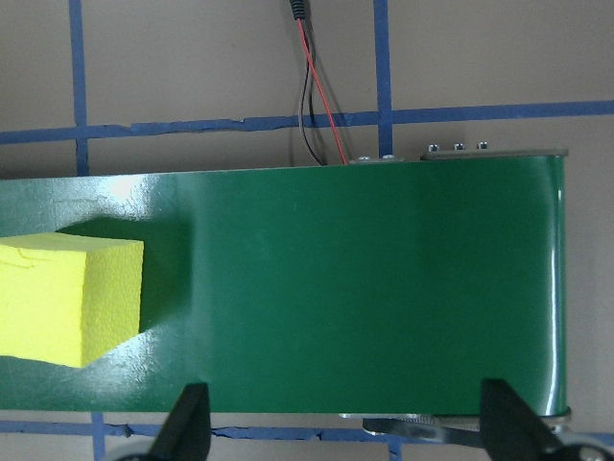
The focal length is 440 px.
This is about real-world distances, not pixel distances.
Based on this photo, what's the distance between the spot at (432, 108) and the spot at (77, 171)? 282 millimeters
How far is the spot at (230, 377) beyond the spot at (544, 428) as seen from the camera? 157 millimeters
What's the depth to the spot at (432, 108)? 329 millimeters
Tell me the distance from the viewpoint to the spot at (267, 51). 339 millimeters
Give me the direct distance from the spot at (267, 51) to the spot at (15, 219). 210 millimeters
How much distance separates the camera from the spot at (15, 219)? 284 millimeters
